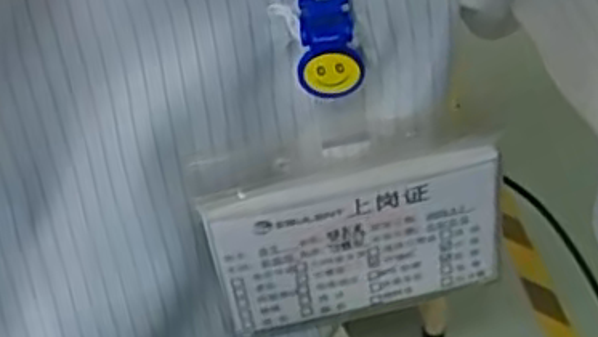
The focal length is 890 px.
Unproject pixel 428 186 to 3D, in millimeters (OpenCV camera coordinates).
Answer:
(41, 6, 284)

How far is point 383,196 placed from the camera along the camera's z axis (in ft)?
0.93

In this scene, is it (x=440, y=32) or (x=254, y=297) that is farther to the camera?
(x=254, y=297)

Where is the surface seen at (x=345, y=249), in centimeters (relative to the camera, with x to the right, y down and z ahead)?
(1.5, 2.6, 29.5)

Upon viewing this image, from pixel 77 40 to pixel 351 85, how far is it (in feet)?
0.26

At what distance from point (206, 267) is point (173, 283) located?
0.037 ft

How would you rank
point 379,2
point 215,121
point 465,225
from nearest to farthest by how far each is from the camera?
point 379,2, point 215,121, point 465,225

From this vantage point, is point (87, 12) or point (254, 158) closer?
point (87, 12)

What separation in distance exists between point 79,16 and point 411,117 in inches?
3.95

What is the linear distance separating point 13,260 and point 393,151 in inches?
4.75

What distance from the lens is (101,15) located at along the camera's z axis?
246mm

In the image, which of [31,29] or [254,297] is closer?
[31,29]

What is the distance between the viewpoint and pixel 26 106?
25.3 cm

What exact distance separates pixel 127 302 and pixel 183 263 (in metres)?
0.02

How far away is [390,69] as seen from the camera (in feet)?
0.84

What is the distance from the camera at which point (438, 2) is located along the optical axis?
233 millimetres

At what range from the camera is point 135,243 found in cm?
27.9

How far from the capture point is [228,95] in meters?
0.26

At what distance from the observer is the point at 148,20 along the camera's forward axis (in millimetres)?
248

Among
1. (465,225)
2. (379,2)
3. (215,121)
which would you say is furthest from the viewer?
(465,225)

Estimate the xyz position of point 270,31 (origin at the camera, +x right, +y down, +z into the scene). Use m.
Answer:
(-0.008, -0.039, 0.254)

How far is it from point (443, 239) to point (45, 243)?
0.421ft

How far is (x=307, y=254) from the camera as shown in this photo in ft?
0.96
